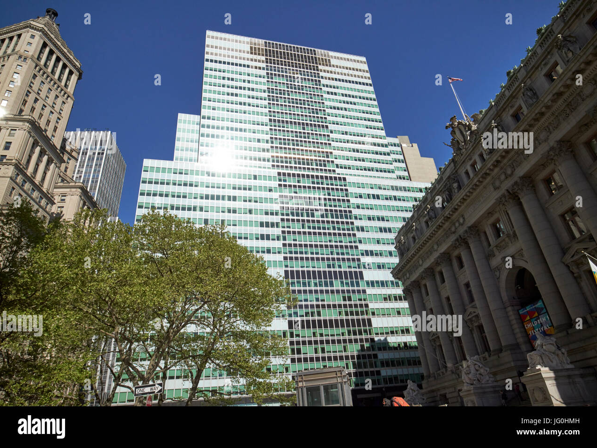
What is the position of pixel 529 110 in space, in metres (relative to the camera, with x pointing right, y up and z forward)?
(21.55, 10.58, 32.21)

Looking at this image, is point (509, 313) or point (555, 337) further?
point (509, 313)

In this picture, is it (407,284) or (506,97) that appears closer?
(506,97)

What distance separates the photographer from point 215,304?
3235 cm

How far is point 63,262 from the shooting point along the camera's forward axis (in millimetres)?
25181

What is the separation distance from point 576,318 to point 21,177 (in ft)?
283

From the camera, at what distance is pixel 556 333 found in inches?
1171

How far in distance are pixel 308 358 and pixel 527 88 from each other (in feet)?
188

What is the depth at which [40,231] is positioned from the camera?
1094 inches

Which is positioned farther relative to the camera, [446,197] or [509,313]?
[446,197]

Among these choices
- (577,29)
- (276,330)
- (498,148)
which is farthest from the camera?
(276,330)

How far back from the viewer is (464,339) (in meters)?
42.7

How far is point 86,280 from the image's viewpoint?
25883 millimetres

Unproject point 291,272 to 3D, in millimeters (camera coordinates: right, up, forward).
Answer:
(-1496, -11071, 78251)

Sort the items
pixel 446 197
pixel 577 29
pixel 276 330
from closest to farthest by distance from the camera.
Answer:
1. pixel 577 29
2. pixel 446 197
3. pixel 276 330

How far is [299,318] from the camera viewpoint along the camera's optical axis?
73.0 metres

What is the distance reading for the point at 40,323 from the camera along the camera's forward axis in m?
20.7

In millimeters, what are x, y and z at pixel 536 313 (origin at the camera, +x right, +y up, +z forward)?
(23668, -8905, 34332)

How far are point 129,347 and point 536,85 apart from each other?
43.9 meters

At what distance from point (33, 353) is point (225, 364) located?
1588 cm

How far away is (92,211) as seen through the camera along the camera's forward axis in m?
33.3

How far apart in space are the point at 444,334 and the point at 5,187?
76.2m
